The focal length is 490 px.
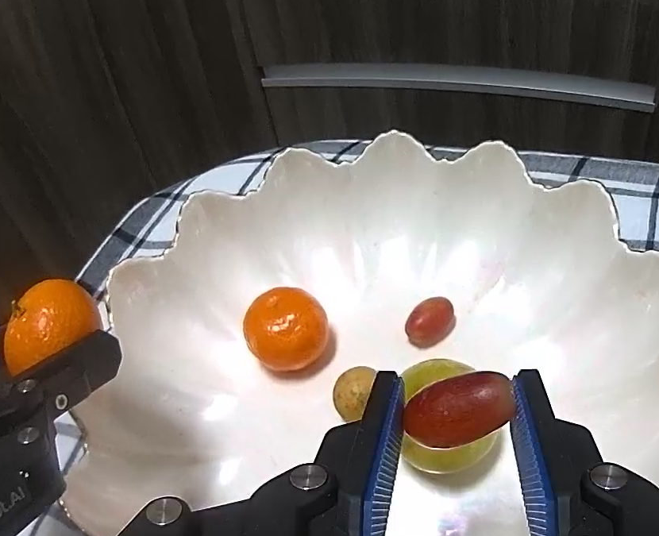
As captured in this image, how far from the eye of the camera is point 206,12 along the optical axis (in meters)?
0.693

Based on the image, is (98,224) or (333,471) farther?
(98,224)

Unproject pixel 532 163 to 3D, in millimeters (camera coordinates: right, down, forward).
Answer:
(149, -79, 337)

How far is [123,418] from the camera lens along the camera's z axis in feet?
0.716

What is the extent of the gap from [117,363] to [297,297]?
0.345ft

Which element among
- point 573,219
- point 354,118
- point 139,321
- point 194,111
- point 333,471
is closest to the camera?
point 333,471

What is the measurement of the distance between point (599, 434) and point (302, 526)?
0.166 m

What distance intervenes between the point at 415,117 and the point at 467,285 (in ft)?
1.547

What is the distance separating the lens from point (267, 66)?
2.378ft

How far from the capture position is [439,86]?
0.620m

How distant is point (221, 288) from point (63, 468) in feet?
0.505

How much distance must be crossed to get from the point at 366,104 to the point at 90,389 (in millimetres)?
625

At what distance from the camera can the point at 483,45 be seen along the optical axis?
556mm

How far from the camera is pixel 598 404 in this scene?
189mm

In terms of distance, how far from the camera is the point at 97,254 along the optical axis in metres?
0.371

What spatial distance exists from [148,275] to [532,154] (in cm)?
28.6

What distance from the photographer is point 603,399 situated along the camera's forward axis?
0.188 m

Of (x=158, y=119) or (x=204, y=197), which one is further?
(x=158, y=119)

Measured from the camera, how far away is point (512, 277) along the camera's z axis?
0.254 meters

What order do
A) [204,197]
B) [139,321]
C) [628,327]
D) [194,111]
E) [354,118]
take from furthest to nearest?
1. [194,111]
2. [354,118]
3. [204,197]
4. [139,321]
5. [628,327]

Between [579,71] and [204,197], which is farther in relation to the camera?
[579,71]

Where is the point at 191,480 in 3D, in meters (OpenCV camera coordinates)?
(-0.072, 0.102, 0.218)

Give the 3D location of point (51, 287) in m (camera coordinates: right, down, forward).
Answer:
(-0.110, 0.008, 0.169)
